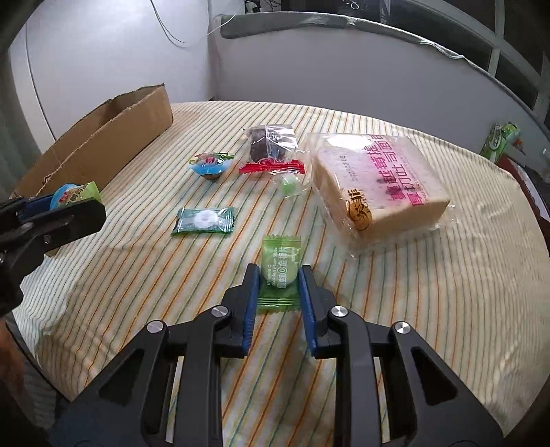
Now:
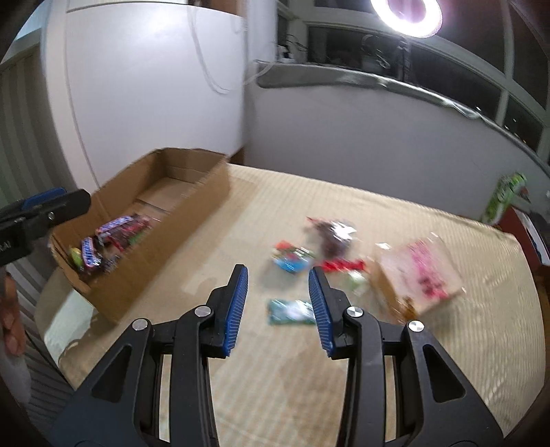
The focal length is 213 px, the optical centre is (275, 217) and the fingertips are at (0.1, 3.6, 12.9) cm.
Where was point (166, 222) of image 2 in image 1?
[91, 145]
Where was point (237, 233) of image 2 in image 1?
[168, 154]
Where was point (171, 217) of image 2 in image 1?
[94, 140]
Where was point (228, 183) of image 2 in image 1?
[170, 115]
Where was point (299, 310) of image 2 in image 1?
[209, 218]
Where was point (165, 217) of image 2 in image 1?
[89, 140]
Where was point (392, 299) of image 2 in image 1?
[333, 197]
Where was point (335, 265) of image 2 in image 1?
[261, 165]
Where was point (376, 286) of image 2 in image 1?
[313, 186]
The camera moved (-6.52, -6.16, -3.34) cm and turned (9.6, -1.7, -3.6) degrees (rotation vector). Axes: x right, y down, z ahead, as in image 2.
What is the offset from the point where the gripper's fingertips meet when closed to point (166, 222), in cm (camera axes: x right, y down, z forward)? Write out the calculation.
In image 1: (91, 145)
Lens distortion: too large to triangulate
Depth by eye ≈ 19.1 cm
Right of the camera ≈ -10.8 cm
Down from the camera ≈ 0.5 cm
Offset = (right, down, depth) - fingertips = (-10.8, 0.5, 19.1) - (0.1, 3.6, 12.9) = (-10.9, -3.1, 6.2) cm
Between the fingers? no
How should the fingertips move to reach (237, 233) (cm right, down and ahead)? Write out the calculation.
In image 1: (168, 154)
Lens distortion: too large to triangulate
Depth by eye ≈ 25.6 cm
Right of the camera = (x - centre x) · depth / focal length = (237 - 275) · 25.6 / 213 = -4.6 cm
Down from the camera = (y - centre y) · depth / focal length = (233 - 217) · 25.6 / 213 = 1.9 cm
Offset = (right, down, depth) - fingertips = (-4.6, 1.9, 25.6) - (0.1, 3.6, 12.9) = (-4.7, -1.7, 12.7) cm
Between the fingers? no
